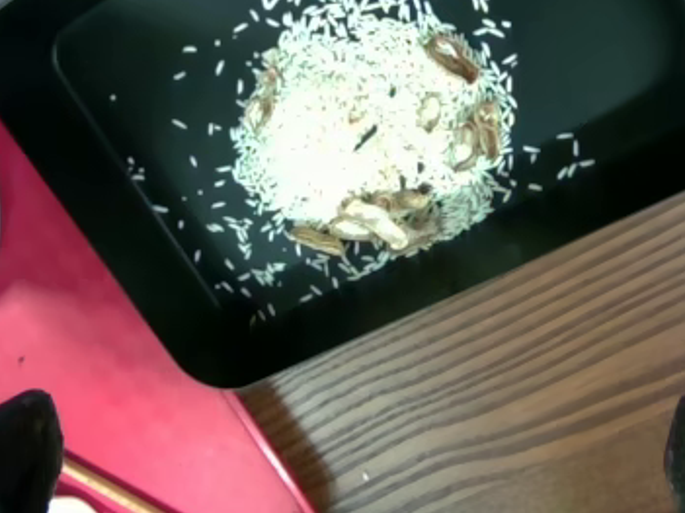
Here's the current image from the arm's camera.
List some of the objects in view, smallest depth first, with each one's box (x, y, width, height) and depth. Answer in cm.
brown dried pod: [425, 33, 55, 51]; 26.0 cm
brown dried pod: [289, 226, 56, 31]; 28.8 cm

